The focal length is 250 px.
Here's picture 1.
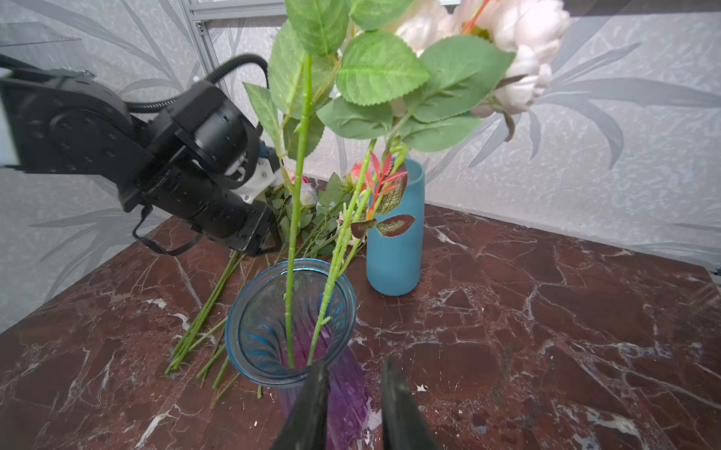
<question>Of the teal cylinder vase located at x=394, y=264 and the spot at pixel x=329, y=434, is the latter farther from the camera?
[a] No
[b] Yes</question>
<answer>a</answer>
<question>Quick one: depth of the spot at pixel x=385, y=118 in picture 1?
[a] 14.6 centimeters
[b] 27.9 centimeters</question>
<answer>a</answer>
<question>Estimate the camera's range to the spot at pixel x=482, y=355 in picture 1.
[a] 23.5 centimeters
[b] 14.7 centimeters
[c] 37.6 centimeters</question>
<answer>c</answer>
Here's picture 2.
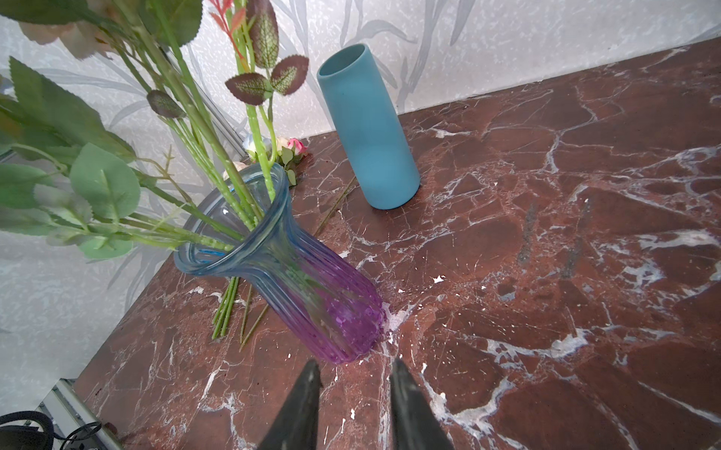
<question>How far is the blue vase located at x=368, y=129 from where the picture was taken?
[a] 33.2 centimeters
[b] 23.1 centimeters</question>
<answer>a</answer>
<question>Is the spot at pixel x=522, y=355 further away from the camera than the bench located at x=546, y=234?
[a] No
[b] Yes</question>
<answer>a</answer>
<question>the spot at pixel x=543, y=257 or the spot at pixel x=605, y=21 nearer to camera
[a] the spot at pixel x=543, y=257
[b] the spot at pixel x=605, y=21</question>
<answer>a</answer>
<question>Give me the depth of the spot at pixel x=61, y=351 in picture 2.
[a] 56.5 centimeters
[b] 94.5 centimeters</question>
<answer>a</answer>
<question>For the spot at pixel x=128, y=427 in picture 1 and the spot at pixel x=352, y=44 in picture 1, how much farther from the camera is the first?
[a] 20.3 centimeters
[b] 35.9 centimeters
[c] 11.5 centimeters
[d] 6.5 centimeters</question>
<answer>a</answer>
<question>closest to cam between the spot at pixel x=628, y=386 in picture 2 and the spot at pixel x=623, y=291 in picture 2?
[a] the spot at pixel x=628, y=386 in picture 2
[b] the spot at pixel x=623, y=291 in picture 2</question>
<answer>a</answer>
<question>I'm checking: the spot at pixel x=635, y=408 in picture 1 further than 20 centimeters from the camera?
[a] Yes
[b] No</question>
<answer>a</answer>
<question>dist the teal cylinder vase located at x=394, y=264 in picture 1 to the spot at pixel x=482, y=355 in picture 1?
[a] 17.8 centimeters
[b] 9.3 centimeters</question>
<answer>a</answer>
